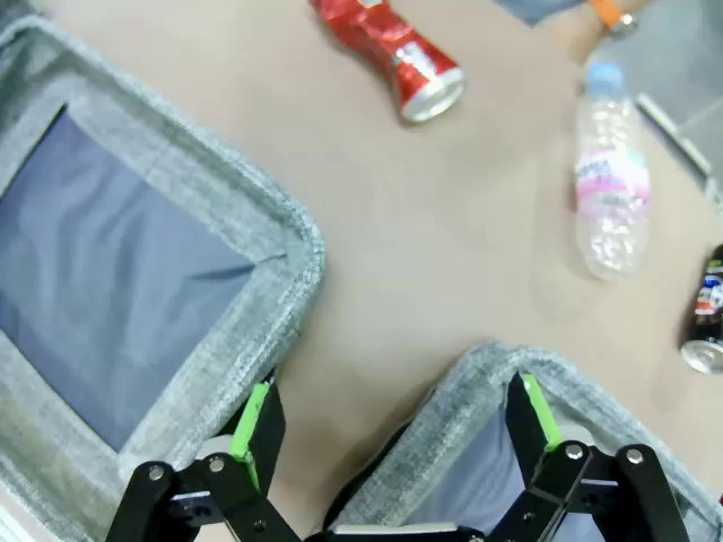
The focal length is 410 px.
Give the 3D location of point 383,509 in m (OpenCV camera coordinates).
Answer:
(0.011, 0.108, 0.176)

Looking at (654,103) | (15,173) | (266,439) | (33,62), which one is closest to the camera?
(266,439)

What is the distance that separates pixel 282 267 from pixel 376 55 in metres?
0.150

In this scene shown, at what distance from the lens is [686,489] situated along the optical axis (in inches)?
7.68

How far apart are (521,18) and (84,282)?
405 millimetres

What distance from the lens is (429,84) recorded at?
224 millimetres

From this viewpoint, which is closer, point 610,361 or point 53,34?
point 53,34

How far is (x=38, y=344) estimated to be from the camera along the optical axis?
0.224 metres

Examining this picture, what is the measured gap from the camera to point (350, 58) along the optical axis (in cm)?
27.3

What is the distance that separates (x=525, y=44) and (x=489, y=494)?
1.143 feet

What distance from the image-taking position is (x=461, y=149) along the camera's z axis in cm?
27.2

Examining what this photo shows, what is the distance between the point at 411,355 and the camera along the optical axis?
9.92 inches

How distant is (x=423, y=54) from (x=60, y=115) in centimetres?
26.5

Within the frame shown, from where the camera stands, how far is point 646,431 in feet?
0.617

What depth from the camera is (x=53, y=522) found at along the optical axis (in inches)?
5.89

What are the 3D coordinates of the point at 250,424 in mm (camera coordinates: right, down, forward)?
(-31, 41, 111)

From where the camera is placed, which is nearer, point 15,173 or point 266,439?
point 266,439

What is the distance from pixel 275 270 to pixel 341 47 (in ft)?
0.571

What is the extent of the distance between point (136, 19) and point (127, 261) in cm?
21.2

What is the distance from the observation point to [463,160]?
27.2 centimetres

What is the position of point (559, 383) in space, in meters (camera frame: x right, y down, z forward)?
(0.103, 0.053, 0.192)

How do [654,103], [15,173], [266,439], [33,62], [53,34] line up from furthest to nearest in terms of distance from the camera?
[654,103]
[15,173]
[33,62]
[53,34]
[266,439]
